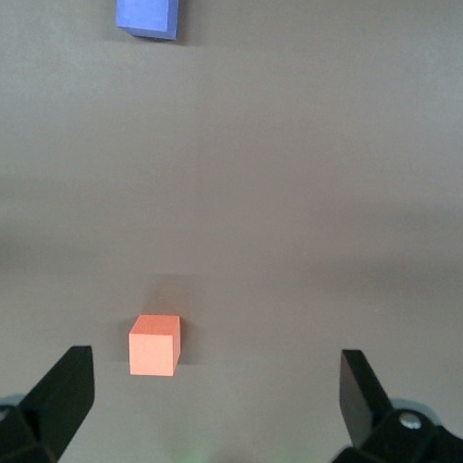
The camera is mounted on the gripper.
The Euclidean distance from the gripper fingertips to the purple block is 442 millimeters.
